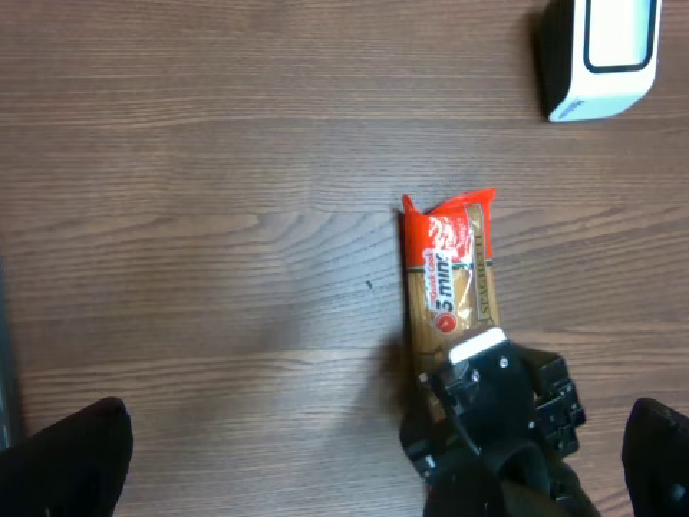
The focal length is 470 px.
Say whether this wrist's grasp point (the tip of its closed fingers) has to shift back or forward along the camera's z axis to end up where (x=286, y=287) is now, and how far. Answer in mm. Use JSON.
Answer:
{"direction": "forward", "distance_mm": 330}

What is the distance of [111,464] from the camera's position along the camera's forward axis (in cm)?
9.4

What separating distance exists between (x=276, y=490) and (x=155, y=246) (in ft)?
1.267

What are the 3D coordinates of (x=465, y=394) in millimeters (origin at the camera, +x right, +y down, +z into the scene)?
(80, 89, 302)

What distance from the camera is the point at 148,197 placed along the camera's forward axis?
0.416 metres

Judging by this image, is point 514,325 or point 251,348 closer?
point 251,348

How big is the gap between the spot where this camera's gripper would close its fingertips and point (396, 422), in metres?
0.356

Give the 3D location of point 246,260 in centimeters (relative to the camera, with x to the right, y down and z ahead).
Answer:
(-8.7, 0.2, 42.2)

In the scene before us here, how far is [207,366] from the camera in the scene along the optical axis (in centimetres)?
41.1

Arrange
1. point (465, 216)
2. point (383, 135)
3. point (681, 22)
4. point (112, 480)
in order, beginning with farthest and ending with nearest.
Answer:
point (681, 22)
point (383, 135)
point (465, 216)
point (112, 480)

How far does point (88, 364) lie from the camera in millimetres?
400

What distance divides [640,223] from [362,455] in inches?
14.66

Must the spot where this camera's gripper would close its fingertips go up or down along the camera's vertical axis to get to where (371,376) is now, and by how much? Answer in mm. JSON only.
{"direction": "down", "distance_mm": 75}

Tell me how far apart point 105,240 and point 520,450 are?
1.200 feet

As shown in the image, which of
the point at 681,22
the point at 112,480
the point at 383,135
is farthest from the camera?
the point at 681,22

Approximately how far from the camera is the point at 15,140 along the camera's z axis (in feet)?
1.334

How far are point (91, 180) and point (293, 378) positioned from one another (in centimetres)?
24.6

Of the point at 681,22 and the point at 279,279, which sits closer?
the point at 279,279

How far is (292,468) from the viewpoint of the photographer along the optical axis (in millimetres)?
68

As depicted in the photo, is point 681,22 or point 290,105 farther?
point 681,22

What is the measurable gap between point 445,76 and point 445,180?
0.105m

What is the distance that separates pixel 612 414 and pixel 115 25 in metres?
0.601

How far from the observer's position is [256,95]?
1.427 feet

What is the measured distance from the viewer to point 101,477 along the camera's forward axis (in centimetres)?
9.0

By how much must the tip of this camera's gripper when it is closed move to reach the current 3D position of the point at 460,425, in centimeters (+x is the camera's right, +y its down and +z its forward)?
(7.1, 7.4, 20.2)

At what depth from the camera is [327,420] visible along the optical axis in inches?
16.55

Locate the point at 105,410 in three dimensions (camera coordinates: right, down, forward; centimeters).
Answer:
(-4.6, 2.9, 9.2)
